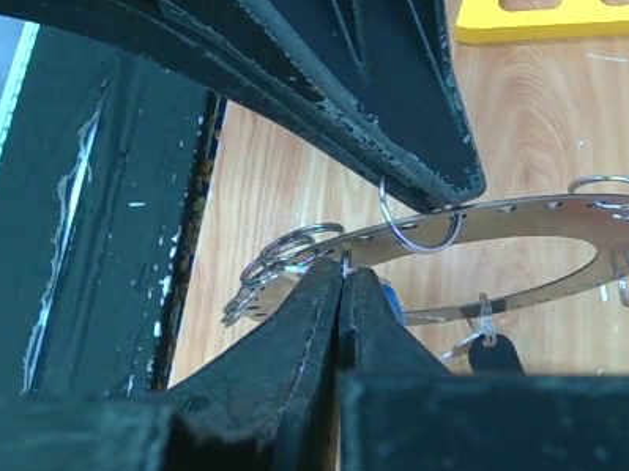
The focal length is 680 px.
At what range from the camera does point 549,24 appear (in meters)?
0.35

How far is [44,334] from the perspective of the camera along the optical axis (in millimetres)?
371

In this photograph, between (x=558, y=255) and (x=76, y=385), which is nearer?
(x=558, y=255)

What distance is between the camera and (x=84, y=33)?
0.13 metres

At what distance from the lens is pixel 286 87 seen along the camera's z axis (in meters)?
0.13

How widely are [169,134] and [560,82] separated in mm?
222

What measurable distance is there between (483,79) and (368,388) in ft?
1.18

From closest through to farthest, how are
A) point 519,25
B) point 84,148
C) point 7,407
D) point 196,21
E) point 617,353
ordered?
point 7,407, point 196,21, point 617,353, point 519,25, point 84,148

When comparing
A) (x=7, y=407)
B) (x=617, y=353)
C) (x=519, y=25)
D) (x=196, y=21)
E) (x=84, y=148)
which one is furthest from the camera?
(x=84, y=148)

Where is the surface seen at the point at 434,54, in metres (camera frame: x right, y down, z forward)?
(0.026, -0.040, 0.144)

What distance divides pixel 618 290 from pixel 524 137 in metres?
0.09

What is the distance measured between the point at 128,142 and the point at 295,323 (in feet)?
1.03

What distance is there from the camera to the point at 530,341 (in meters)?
0.32

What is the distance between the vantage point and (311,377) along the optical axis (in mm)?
88

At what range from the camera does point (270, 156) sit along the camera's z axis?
37.8cm

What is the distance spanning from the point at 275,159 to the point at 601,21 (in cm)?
19.4

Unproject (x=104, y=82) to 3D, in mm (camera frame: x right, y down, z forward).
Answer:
(-123, -91, 408)

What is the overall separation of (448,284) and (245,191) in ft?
0.40

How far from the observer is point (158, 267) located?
0.37m

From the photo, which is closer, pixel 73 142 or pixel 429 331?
pixel 429 331

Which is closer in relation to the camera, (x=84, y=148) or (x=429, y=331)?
(x=429, y=331)

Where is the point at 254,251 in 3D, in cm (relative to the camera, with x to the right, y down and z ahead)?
(-3.1, 0.8, 36.4)

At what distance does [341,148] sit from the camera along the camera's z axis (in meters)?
0.14
